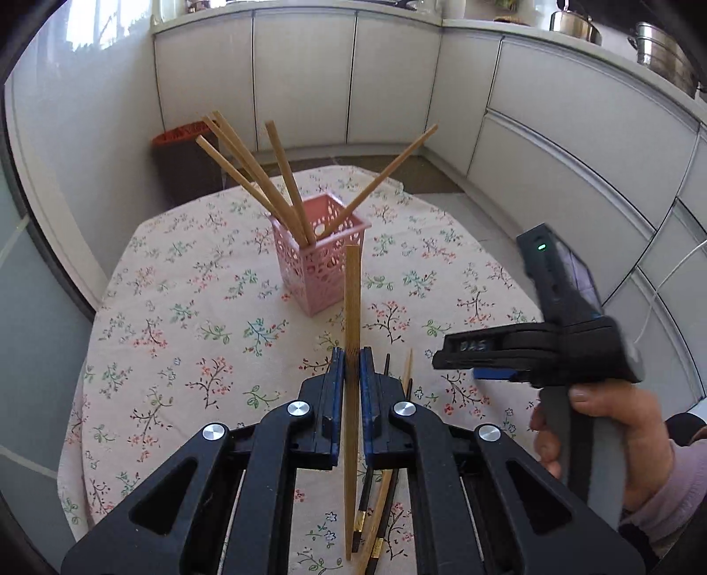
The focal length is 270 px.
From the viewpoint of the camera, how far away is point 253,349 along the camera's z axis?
0.267 meters

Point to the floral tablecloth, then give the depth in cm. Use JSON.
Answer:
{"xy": [186, 319], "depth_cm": 28.1}

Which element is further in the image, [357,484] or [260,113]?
[260,113]

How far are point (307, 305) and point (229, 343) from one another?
9.5 centimetres

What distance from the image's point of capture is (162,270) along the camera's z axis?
0.328 m

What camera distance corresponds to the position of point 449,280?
35.2cm

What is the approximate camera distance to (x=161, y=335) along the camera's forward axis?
261mm

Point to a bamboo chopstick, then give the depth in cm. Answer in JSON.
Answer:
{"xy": [351, 305], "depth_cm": 11.7}

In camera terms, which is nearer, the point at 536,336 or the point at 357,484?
the point at 536,336

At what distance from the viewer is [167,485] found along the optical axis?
3.9 cm

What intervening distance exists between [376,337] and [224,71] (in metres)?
1.107

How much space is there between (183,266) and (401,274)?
1.010ft

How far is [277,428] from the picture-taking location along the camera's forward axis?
0.216ft

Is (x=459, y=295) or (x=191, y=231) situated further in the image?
(x=191, y=231)

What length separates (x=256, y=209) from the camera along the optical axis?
1.379 ft

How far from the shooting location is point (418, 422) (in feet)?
0.229

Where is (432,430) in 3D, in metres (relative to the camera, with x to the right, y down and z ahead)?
(0.022, 0.039, 0.066)

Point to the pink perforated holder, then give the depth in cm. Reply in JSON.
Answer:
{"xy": [321, 254], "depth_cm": 24.4}

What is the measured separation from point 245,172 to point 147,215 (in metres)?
0.498

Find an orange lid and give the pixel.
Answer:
(176, 135)

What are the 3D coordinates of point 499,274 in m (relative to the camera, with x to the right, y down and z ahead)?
(0.220, -0.022, 0.369)
